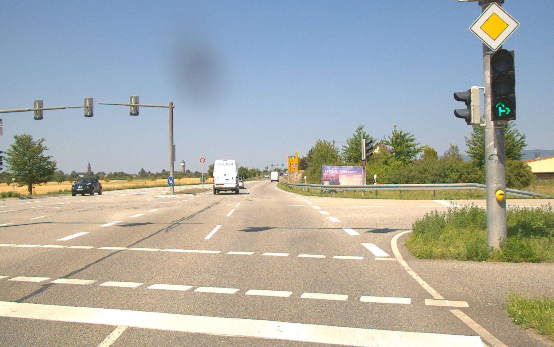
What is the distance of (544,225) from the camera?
12429 mm

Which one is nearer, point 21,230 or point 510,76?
point 510,76

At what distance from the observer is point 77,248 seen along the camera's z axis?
10280mm

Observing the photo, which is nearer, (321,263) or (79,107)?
(321,263)

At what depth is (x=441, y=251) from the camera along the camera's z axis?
872cm

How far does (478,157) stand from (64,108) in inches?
1280

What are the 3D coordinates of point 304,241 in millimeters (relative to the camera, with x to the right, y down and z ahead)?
(598, 1425, 10878)

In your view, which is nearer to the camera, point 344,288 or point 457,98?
point 344,288

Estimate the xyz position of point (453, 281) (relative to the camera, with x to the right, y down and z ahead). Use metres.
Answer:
(2.42, 1.42, 6.77)

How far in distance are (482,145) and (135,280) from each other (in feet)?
125

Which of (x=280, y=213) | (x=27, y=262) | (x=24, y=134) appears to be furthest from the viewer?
(x=24, y=134)

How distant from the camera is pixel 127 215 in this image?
1861cm

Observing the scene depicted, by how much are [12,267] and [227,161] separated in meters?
30.5

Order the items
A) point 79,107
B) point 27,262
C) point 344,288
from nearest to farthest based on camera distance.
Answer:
point 344,288
point 27,262
point 79,107

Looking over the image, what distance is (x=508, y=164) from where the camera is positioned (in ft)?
126

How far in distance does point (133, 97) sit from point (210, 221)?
23064 millimetres

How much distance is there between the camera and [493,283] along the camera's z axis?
6.68 meters

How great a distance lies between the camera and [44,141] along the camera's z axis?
2583 inches

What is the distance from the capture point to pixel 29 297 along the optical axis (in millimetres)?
6204

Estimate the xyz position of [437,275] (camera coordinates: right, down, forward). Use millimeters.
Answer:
(2344, 1416, 7217)

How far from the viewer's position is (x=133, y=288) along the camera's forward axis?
6615 mm

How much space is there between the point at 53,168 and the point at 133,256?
62.6m

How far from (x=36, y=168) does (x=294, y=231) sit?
2373 inches
